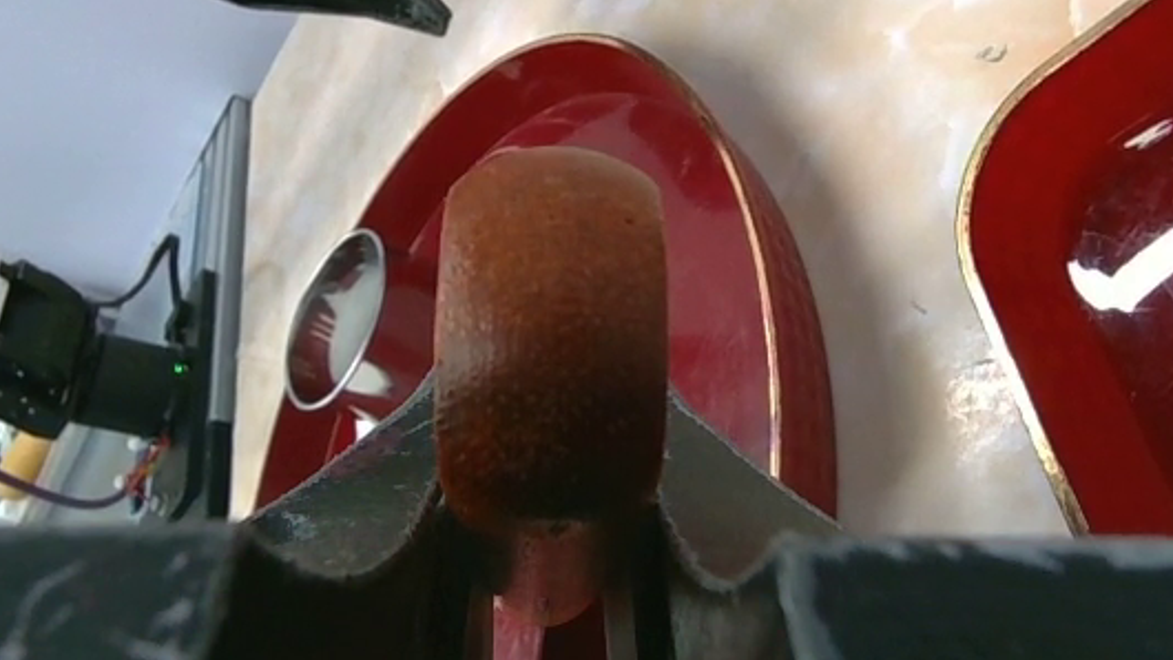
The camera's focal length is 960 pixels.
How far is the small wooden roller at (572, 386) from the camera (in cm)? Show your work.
Real size ~ 1.7 cm
Edges: (437, 386), (667, 386)
Size in the image = 667 - 437 = 230 px
Depth = focal length * real size / size in the image = 960 * 1.7 / 230 = 7.1 cm
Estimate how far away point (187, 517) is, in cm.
55.9
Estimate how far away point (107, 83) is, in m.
0.826
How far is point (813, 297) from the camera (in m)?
0.218
